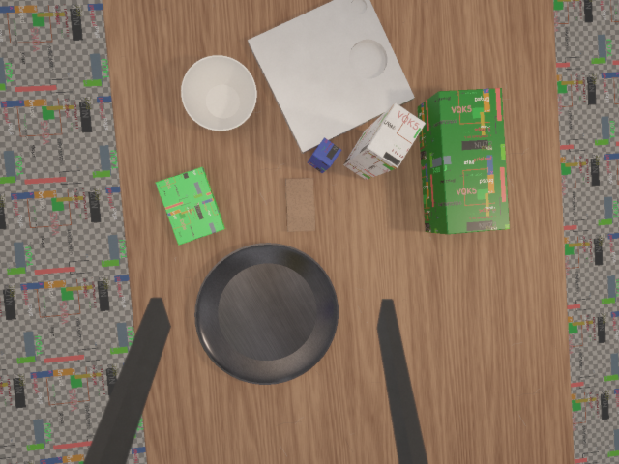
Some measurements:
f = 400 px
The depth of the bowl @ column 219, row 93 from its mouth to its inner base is 0.033 m.
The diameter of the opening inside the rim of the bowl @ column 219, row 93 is 0.080 m.
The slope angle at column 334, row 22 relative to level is 0 deg.
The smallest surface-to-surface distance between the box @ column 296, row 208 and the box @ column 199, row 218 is 0.074 m.
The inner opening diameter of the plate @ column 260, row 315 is 0.168 m.
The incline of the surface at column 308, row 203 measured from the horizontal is 0 deg.
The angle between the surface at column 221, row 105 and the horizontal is 0 deg.
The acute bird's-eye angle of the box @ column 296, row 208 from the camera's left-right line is 88 deg.
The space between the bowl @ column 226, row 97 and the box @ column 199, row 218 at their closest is 0.046 m.
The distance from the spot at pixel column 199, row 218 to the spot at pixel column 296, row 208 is 0.115 m.
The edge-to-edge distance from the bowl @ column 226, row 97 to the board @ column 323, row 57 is 0.024 m.
